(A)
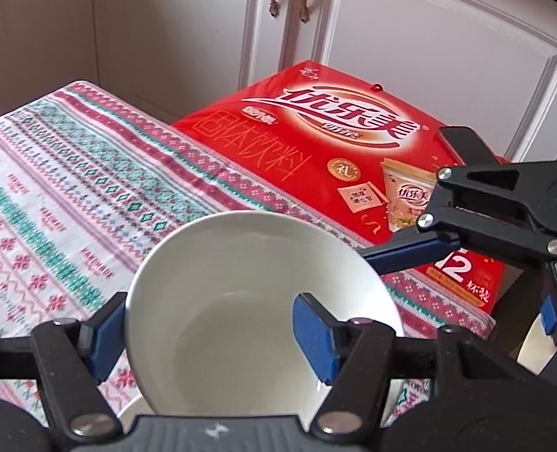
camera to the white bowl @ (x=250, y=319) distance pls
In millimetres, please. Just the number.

186

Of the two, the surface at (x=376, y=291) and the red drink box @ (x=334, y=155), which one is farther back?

red drink box @ (x=334, y=155)

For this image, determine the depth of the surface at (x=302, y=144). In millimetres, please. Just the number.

513

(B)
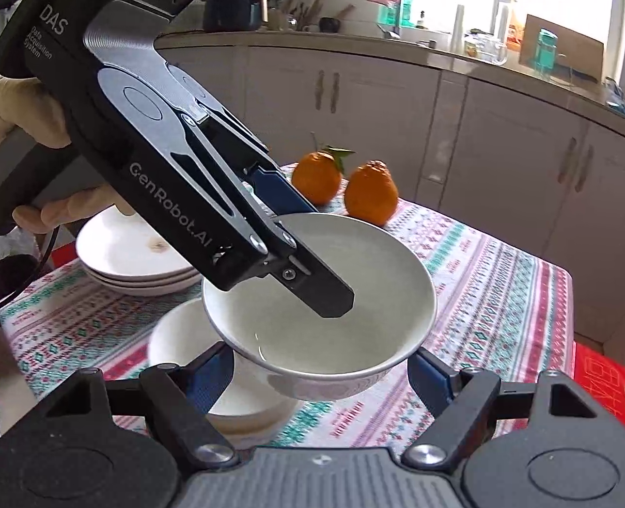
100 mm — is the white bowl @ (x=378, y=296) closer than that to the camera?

No.

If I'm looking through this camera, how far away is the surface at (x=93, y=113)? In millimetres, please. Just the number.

87

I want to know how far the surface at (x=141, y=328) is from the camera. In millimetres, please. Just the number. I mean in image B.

319

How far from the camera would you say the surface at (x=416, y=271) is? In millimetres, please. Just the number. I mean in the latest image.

168

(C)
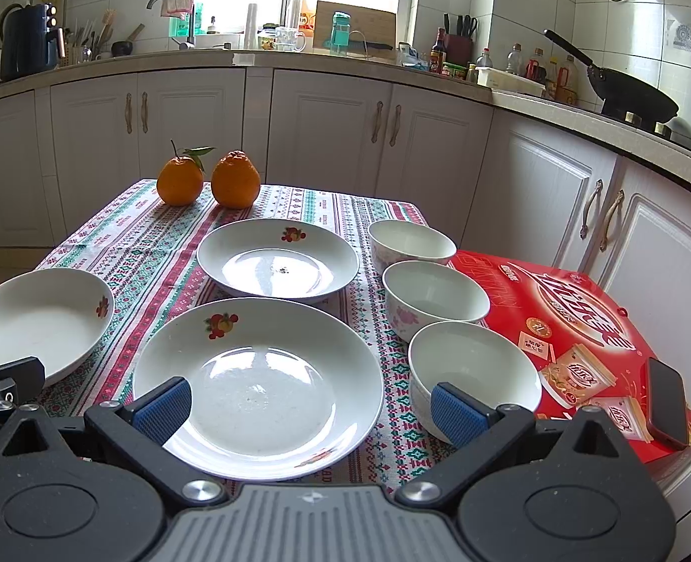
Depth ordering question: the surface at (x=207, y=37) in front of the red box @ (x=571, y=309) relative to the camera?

No.

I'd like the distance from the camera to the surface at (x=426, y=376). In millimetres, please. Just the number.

288

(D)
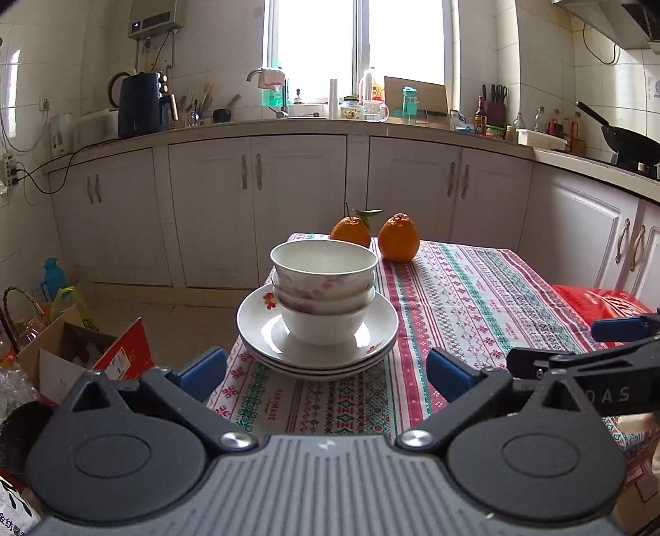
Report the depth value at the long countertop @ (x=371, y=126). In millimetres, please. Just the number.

1050

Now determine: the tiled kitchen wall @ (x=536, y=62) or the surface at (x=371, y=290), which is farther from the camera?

tiled kitchen wall @ (x=536, y=62)

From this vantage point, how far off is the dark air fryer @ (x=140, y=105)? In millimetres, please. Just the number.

1018

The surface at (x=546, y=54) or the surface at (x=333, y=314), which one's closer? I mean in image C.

surface at (x=333, y=314)

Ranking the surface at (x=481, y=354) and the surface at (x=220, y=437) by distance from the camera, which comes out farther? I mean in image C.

surface at (x=481, y=354)

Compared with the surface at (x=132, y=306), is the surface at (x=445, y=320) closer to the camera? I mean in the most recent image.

Yes.

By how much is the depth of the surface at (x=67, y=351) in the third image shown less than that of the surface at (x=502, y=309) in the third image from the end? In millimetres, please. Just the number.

133

